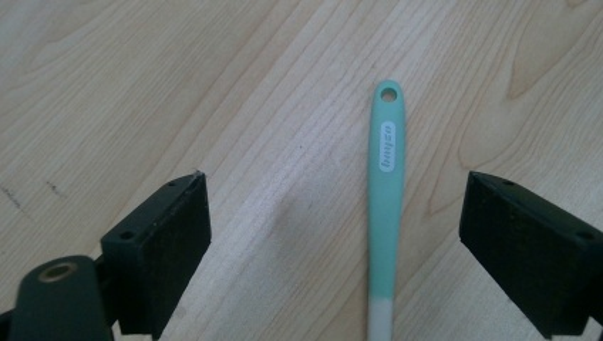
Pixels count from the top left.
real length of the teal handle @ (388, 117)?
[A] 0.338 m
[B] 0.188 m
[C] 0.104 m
C
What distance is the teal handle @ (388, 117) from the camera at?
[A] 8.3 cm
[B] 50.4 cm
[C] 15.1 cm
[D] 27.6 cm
C
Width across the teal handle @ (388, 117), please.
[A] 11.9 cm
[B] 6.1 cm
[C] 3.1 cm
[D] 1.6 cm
D
